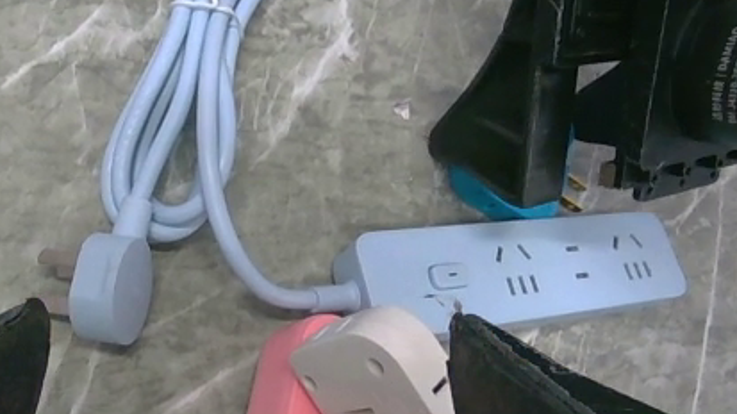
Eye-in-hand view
### Robot, how far forward along the approach axis is the power strip near (532, 272) from your fingertips? Answer in centimetres.
9.9

### How far does the white adapter near (373, 370) lie from the point of view of this shot? Answer in centimetres.
20.0

### The white adapter near (373, 370), relative to the gripper: left side or right side?
right

